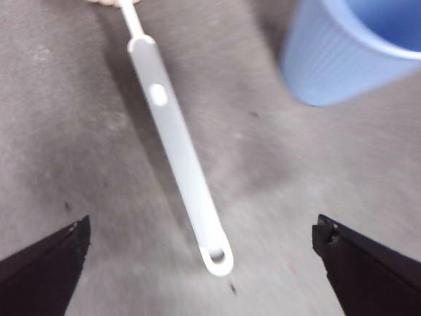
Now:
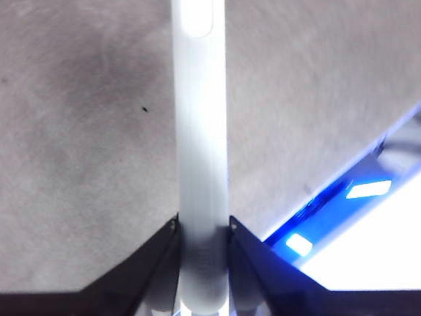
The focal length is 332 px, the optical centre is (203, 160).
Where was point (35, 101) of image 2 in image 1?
[100, 242]
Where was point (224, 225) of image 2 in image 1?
moved
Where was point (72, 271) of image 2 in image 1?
out of view
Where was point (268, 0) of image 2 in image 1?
[411, 186]
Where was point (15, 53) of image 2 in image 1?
[93, 175]
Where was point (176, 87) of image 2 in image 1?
moved
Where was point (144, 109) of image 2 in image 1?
[232, 287]
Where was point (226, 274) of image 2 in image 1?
moved
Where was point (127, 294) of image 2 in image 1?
on the gripper
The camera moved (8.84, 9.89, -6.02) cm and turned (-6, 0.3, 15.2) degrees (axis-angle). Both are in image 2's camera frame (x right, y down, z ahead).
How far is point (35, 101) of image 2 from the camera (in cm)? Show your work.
Match in image 1: (100, 242)
Lens distortion: small
With the camera's turn undone = (100, 242) rotated by (6, -0.3, -15.2) degrees = (121, 230)
Shift in y = 230 - 101 = 129 px
Pixels from centre = 230 - 160 = 70 px
Depth = (focal length * move down - pixels from centre * move ahead) / shift = (332 * 9.89 - 70 * (-6.02)) / 129 = (3283.48 - (-421.4)) / 129 = 3704.88 / 129 = 28.7 cm
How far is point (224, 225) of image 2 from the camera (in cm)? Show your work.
Match in image 1: it moved, so can't triangulate
Depth by eye ≈ 11.6 cm
